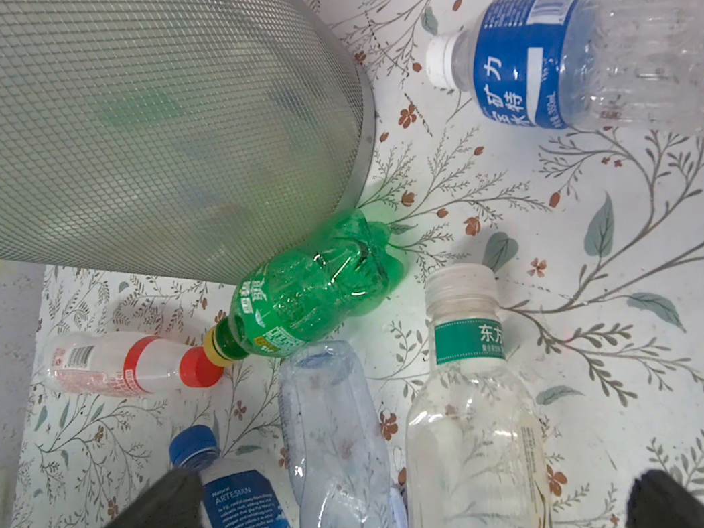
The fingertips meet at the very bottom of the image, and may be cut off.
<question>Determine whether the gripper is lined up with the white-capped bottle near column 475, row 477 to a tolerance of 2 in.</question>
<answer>no</answer>
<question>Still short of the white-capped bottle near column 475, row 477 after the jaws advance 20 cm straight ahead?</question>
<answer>no</answer>
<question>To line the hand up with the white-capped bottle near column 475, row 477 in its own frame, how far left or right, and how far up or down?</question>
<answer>0.9 in right, 3.4 in down</answer>
